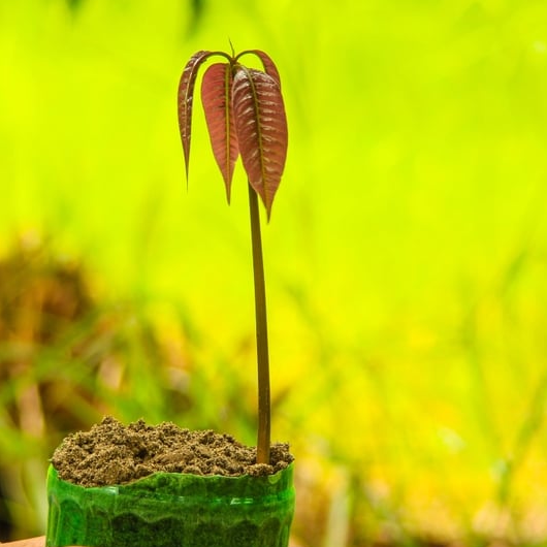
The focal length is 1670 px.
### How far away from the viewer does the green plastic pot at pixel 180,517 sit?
Approximately 0.753 metres

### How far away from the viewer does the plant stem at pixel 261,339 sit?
Approximately 0.747 metres

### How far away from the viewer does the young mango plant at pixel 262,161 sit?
Approximately 0.727 metres

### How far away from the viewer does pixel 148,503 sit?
Approximately 0.753 metres

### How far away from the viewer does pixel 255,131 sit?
Approximately 0.726 metres

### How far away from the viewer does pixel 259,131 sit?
Approximately 0.726 metres

